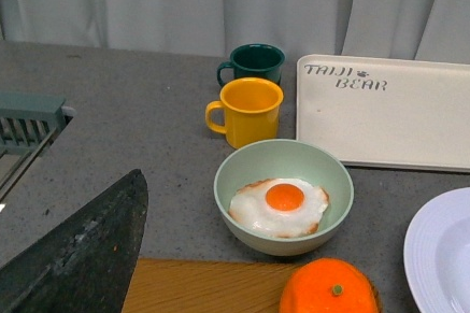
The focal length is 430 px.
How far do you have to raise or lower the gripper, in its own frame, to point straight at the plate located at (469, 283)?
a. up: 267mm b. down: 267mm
b
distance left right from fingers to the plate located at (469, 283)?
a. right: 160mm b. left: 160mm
a
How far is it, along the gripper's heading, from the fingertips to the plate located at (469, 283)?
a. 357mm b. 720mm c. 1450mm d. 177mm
d
